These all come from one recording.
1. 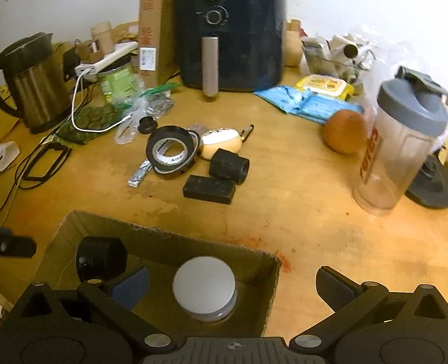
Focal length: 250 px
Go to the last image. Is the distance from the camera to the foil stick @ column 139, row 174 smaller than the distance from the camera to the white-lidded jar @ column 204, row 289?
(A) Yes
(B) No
B
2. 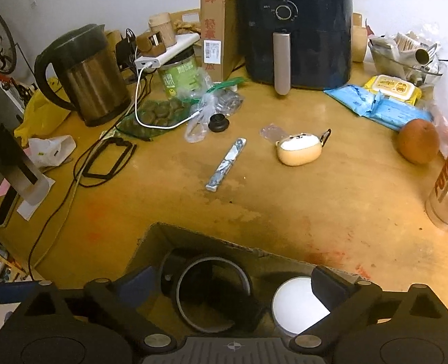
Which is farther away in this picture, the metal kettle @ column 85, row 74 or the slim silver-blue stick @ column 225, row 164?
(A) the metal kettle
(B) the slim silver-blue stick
A
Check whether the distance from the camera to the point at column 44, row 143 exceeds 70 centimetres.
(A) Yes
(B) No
B
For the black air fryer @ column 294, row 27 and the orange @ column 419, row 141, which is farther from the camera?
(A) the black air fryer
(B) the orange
A
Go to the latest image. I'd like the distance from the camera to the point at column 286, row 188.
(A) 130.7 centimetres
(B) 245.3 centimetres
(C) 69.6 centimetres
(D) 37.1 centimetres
D
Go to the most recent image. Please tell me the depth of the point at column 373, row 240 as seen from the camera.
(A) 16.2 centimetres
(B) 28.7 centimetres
B
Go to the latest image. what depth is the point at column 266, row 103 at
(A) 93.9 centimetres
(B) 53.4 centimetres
B
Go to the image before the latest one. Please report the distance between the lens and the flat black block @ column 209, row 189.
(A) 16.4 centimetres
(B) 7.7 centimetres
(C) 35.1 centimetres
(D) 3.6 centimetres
C
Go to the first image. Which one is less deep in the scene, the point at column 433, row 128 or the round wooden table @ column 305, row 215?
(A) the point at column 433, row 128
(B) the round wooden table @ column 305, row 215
A
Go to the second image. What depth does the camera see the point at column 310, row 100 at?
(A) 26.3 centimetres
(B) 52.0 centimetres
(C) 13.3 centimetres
B
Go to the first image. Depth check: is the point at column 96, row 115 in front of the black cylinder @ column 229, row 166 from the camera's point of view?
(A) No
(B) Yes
A
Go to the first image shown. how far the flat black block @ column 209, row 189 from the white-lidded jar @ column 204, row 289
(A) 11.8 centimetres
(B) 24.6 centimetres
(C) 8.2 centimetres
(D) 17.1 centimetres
D
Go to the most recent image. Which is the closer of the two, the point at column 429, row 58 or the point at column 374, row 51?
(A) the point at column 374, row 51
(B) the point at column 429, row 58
B
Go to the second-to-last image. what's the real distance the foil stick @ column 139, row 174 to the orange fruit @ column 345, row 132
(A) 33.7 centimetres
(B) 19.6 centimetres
A
